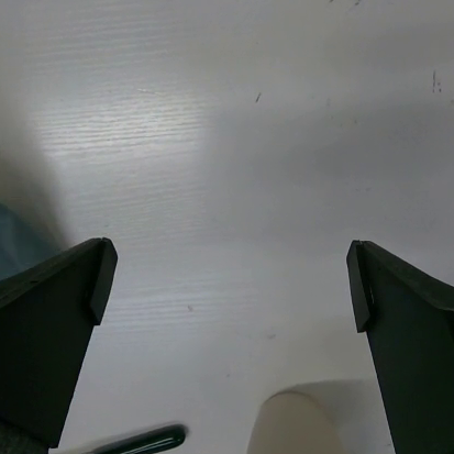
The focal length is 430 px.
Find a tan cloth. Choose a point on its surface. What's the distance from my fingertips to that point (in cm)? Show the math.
Where the fingertips would meet: at (229, 250), depth: about 14.9 cm
Tan cloth: at (294, 431), depth: about 28.4 cm
Forward = object depth - fingertip depth = 28.4 - 14.9 = 13.5 cm
Right of the fingertips: about 3.8 cm
Down from the fingertips: about 13.8 cm
Total distance = sqrt(forward^2 + right^2 + down^2) = sqrt(13.5^2 + 3.8^2 + 13.8^2) = 19.7 cm
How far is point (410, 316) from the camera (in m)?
0.099
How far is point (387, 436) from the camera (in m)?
0.339
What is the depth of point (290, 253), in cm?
30.7
